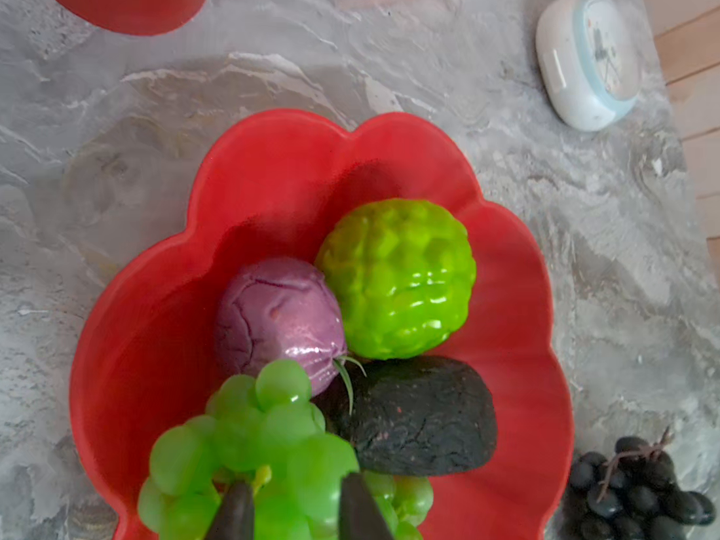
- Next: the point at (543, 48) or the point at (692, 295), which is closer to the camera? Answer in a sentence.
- Of the two, the point at (543, 48) and the point at (692, 295), the one nearest the camera is the point at (543, 48).
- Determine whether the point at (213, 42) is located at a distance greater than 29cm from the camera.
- No
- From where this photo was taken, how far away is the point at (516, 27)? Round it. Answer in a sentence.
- In this image, the depth of the point at (516, 27) is roughly 38cm.
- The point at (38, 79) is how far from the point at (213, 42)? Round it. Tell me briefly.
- Straight-line distance, the point at (213, 42) to the point at (38, 79): 8cm.
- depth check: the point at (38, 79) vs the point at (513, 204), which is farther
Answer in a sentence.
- Depth comparison of the point at (38, 79) and the point at (513, 204): the farther is the point at (513, 204).
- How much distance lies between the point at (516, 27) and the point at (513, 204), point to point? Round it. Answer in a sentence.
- From the point at (516, 27) to the point at (513, 204) it is 14cm.
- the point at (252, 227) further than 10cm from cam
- Yes
